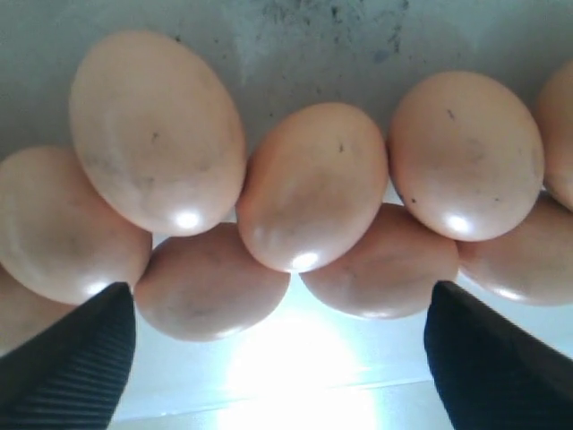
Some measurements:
> What distance is point (15, 250) from the camera at?
121 mm or so.
> Measure how far point (398, 250) and point (15, 250) are from each other.
They're about 114 mm apart.
> If I drew a straight line from point (529, 394) to point (483, 242), how long would it be?
Approximately 82 mm.
> Please tell me the depth of point (337, 174) as seen from the camera.
About 117 mm from the camera.
> How far from the camera would you say point (193, 90) is?
Its depth is about 105 mm.
> Of point (529, 394) and point (398, 250), which has the smaller depth?
Closer: point (529, 394)
> From this vantage point, how far off is point (23, 231)?
Its depth is about 119 mm.
> please estimate depth for point (483, 242)
Somewhere near 151 mm.
